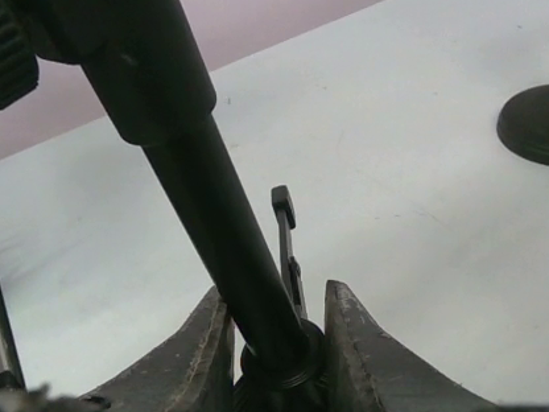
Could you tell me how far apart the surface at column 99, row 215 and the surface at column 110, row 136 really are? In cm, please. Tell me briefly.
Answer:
13.8 cm
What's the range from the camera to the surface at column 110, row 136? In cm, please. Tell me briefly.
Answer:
Roughly 61.8 cm from the viewpoint.
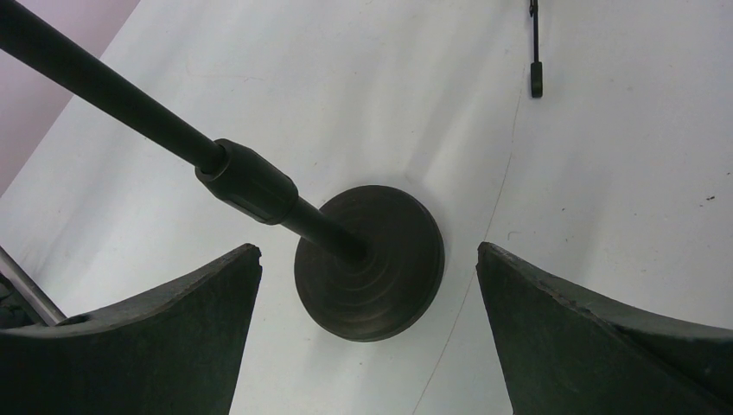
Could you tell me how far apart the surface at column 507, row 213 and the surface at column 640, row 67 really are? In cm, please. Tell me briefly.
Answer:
13.0 cm
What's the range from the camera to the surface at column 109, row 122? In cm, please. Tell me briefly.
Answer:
Roughly 50.0 cm from the viewpoint.
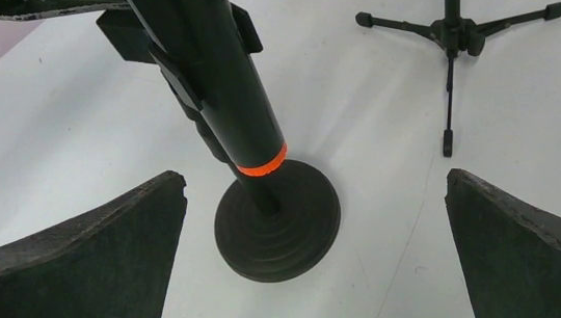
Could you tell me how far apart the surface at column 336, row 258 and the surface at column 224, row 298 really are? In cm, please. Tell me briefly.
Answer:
9.5 cm
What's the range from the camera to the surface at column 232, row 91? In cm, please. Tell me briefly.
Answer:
Roughly 20.5 cm from the viewpoint.
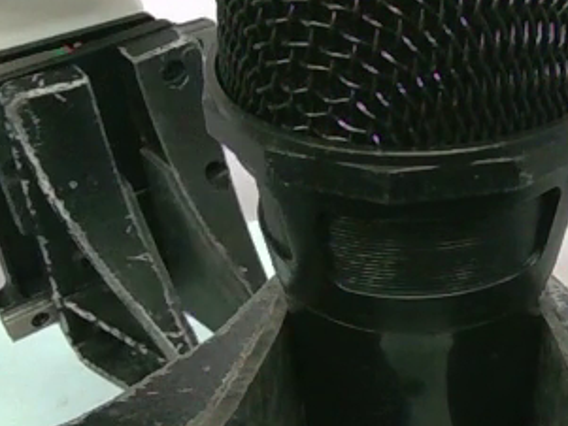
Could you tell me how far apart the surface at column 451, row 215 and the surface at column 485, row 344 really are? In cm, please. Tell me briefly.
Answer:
2.6 cm
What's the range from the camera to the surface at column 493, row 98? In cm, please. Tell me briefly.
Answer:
Roughly 8.2 cm from the viewpoint.
